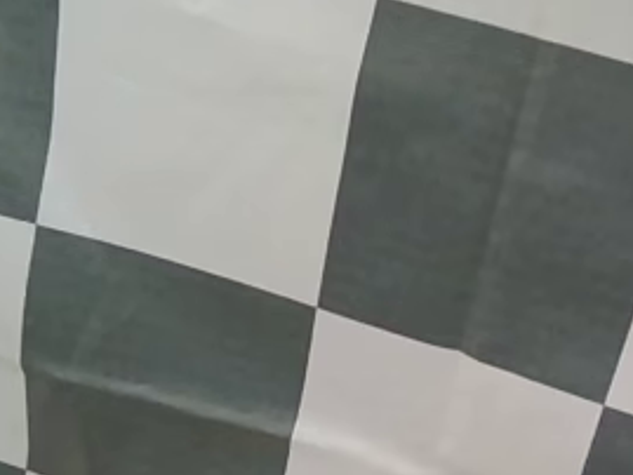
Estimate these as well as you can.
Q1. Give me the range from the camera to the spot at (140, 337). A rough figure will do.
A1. 0.52 m

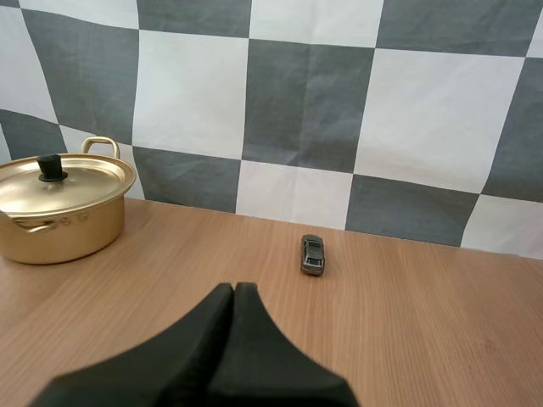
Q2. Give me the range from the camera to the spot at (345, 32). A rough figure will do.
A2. 0.39 m

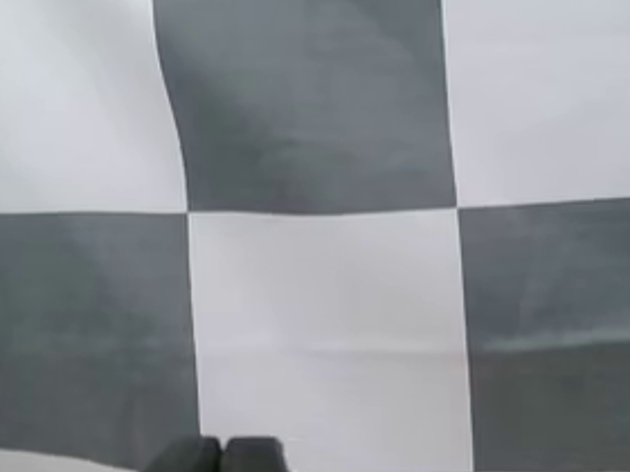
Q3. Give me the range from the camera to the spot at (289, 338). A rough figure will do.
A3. 0.50 m

